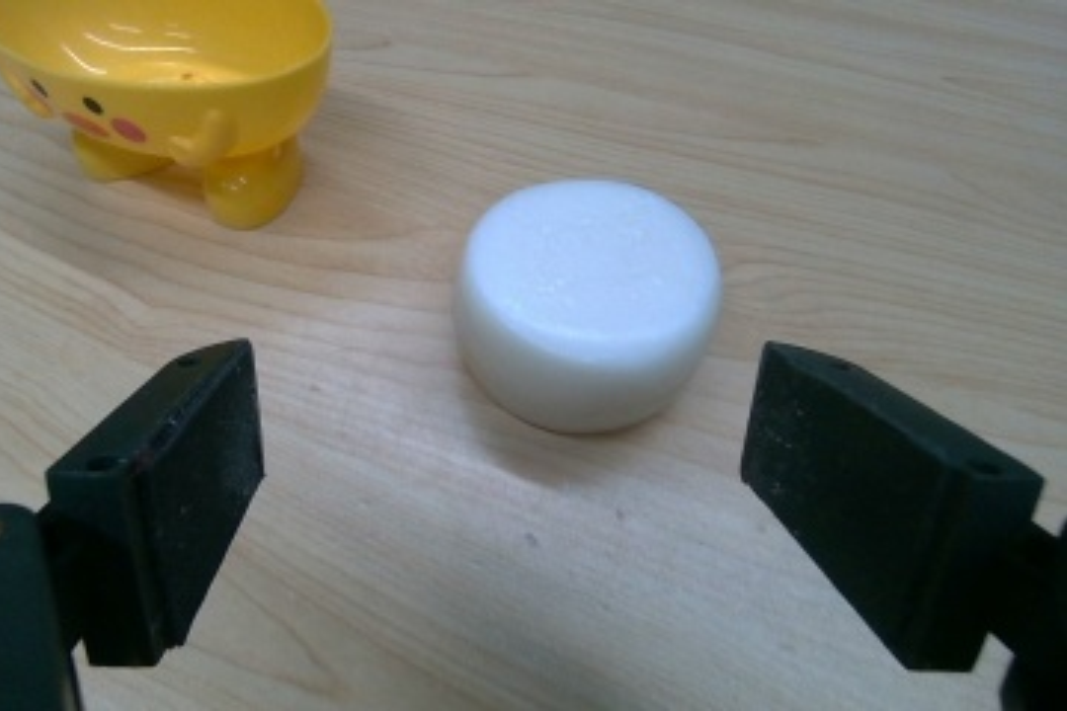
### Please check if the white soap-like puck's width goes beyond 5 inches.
no

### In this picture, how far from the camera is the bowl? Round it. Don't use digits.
nine inches

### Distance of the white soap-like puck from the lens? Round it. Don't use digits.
six inches

